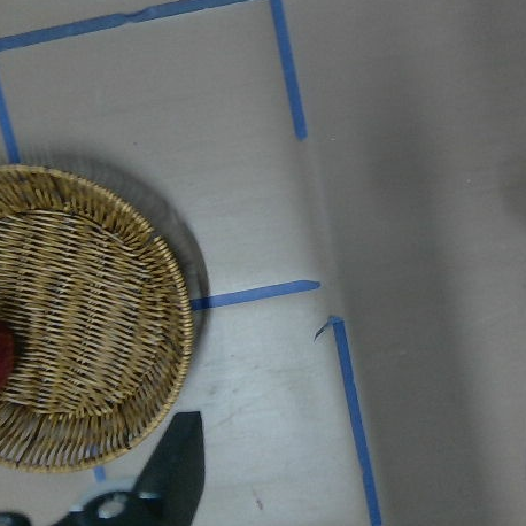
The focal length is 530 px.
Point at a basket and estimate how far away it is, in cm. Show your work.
Pixel: (46, 252)
Edge pixels: (67, 172), (67, 471)
Apparent size = 471 − 172 = 299 px
Physical size ≈ 25.1 cm
Depth = focal length × physical size / apparent size = 530 × 25.1 / 299 = 44.5 cm
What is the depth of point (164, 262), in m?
0.444
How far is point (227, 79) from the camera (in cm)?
44.1
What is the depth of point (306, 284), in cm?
46.1
